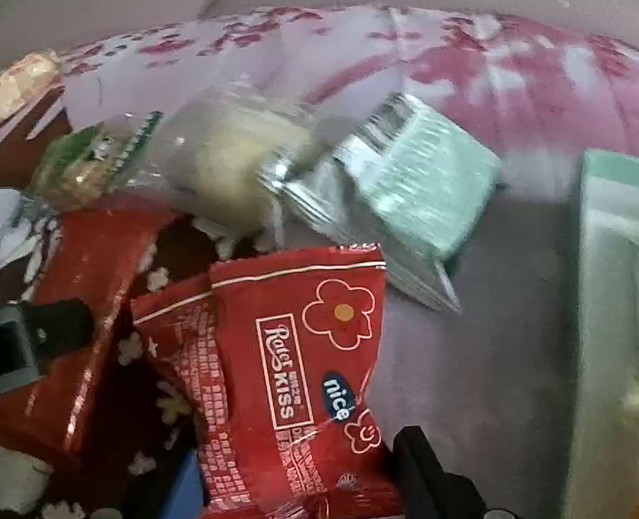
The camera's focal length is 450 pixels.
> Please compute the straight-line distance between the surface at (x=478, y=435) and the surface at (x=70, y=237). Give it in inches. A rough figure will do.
That's roughly 8 in.
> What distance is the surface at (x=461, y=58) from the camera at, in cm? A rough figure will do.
Roughly 22 cm.
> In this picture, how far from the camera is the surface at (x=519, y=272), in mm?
152 mm from the camera.
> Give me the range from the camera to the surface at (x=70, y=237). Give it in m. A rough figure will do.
Around 0.19 m.
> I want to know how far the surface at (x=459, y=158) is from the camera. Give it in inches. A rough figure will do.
Roughly 6 in from the viewpoint.
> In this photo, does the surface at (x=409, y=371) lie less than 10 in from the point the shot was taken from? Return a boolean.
true
